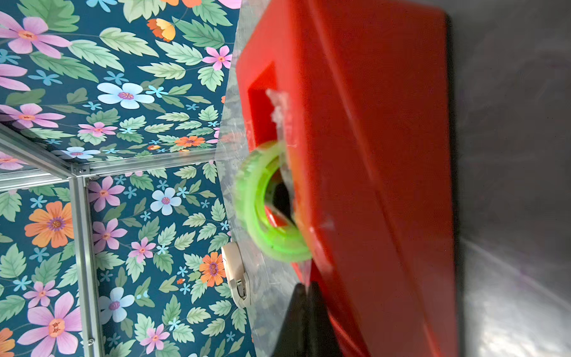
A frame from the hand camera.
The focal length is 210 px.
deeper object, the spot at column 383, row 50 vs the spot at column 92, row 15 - the spot at column 92, row 15
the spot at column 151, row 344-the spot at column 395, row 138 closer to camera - the spot at column 395, row 138
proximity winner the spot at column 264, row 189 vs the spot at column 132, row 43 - the spot at column 264, row 189
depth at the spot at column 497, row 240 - 2.8 in
